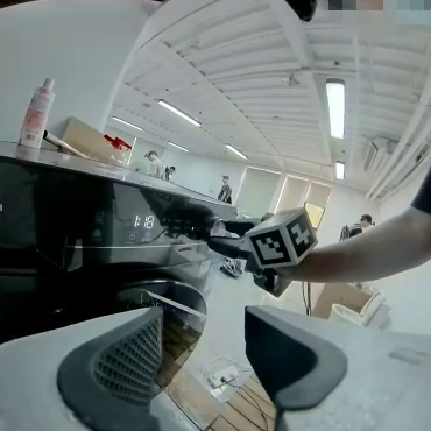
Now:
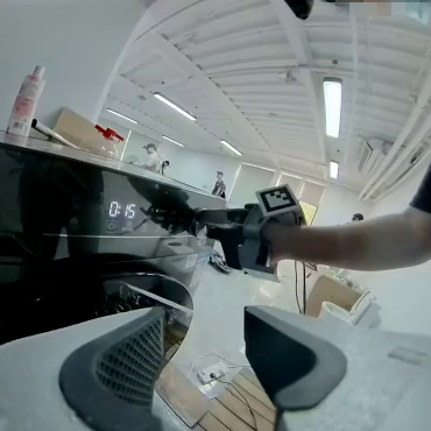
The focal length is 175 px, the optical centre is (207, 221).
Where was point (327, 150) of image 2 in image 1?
[333, 151]
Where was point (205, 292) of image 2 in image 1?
[217, 297]
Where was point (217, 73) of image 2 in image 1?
[220, 79]
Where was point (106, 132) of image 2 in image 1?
[115, 141]
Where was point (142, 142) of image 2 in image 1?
[147, 149]
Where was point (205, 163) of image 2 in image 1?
[210, 168]
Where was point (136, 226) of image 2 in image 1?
[155, 237]
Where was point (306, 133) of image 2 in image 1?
[311, 135]
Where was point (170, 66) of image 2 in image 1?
[174, 74]
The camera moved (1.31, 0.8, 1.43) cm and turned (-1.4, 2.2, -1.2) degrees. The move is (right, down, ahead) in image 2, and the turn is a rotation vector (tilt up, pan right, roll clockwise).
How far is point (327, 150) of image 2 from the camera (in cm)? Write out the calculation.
In image 1: (333, 151)
Lens distortion: too large to triangulate
Estimated depth ~ 333.4 cm
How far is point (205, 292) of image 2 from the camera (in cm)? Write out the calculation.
In image 1: (217, 297)
Lens distortion: small
Without the rotation = (217, 297) rotated by (1.4, -2.2, 1.2) degrees = (209, 292)
Parallax in x = 209 - 205 = 4 px, too small to triangulate
Estimated depth ~ 201.6 cm
